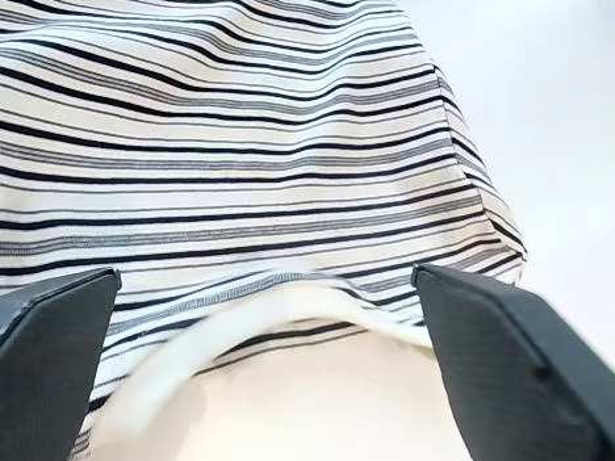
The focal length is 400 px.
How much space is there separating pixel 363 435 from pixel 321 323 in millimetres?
53

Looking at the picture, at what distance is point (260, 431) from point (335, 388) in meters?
0.041

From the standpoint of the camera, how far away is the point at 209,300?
0.165m

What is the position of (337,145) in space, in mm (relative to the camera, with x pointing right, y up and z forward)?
(16, 48, 233)

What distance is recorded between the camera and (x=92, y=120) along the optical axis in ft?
0.568

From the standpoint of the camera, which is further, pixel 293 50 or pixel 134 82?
pixel 293 50

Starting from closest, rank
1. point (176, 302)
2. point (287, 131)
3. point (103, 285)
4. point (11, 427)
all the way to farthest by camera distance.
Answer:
point (11, 427)
point (103, 285)
point (176, 302)
point (287, 131)

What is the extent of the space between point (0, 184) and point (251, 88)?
0.435 ft

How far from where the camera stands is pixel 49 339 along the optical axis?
0.066 meters

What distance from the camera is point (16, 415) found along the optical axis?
5.7 cm

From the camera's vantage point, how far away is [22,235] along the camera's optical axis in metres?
0.145

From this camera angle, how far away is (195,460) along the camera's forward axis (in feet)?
0.469

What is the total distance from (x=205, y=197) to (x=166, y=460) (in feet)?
0.364

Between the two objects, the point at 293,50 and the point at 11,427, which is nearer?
the point at 11,427

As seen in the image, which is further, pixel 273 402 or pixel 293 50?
pixel 293 50

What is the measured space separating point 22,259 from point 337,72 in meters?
0.203

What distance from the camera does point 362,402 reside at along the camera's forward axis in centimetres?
18.7

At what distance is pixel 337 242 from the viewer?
211 millimetres

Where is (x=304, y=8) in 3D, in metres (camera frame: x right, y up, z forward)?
(-0.003, 0.146, 0.272)

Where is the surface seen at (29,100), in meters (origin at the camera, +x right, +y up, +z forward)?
(-0.115, 0.054, 0.159)

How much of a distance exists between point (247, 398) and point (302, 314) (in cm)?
4.3

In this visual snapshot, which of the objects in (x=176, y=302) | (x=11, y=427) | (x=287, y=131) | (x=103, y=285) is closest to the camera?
(x=11, y=427)

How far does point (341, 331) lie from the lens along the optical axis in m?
0.194
